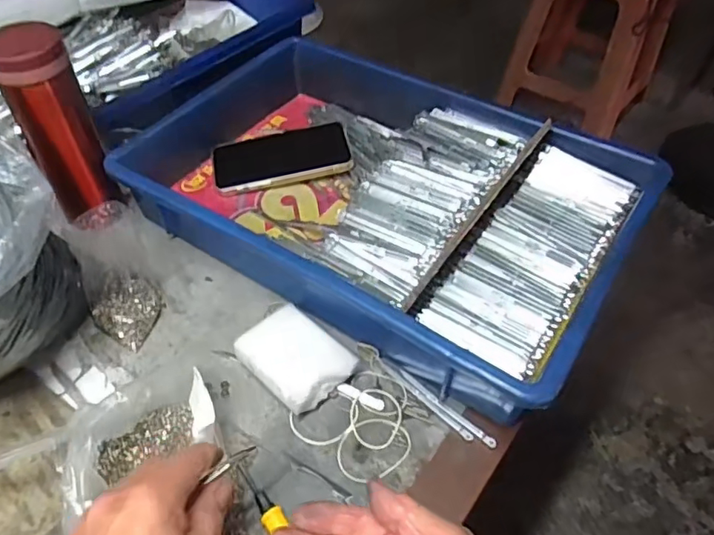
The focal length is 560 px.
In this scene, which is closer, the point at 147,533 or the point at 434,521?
the point at 147,533

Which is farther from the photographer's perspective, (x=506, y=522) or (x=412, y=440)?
(x=506, y=522)

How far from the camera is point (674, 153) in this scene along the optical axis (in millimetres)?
1584

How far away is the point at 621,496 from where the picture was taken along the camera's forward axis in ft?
3.269

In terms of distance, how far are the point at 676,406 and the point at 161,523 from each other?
114.3 centimetres

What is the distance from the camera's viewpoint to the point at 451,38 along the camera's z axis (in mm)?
1783

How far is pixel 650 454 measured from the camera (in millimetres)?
1051

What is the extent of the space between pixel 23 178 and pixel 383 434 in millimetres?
298

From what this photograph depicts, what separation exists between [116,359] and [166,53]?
36.7 centimetres

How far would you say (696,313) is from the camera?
121.8cm

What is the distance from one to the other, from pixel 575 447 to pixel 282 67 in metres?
0.846

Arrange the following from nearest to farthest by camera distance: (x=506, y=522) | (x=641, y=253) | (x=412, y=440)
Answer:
(x=412, y=440) < (x=506, y=522) < (x=641, y=253)

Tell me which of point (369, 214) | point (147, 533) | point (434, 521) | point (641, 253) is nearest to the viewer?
point (147, 533)

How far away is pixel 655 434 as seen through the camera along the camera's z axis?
1080 mm

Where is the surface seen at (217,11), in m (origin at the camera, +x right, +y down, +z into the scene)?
(-0.186, -0.342, 0.735)

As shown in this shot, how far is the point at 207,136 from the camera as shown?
58.3cm

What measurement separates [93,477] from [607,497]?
928 millimetres

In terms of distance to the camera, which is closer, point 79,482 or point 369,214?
point 79,482

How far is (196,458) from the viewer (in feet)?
0.974

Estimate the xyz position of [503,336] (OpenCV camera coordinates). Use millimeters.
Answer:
(105, 49, 408)

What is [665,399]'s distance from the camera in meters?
1.143

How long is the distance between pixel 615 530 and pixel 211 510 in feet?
2.933

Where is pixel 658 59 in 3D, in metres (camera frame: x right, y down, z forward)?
(0.832, -0.577, 1.590)
